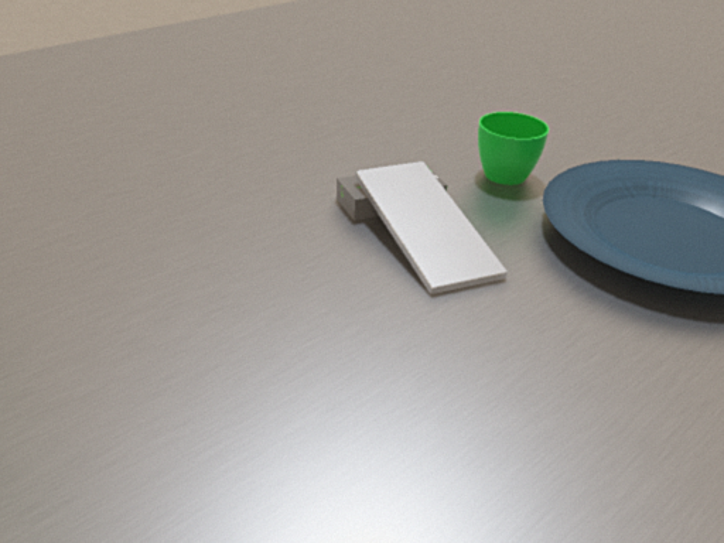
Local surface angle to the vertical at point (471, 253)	80 deg
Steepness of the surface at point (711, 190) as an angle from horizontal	15 deg
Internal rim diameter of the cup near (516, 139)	0.045 m
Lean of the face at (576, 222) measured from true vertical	76 deg
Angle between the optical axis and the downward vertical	57 deg
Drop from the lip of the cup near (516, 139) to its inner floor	0.033 m
